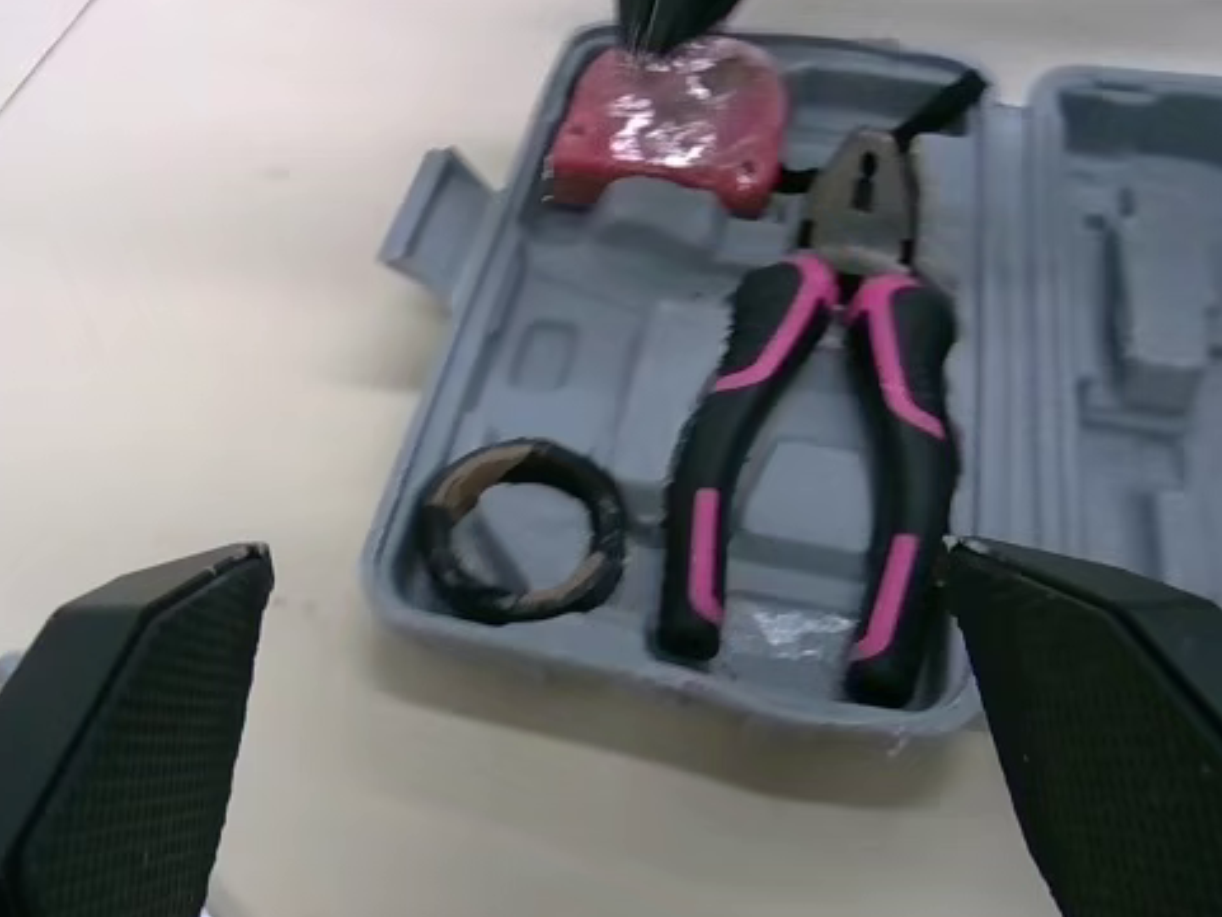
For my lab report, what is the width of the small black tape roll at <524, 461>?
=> about 4.3 centimeters
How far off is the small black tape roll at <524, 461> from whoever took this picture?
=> about 22.0 centimeters
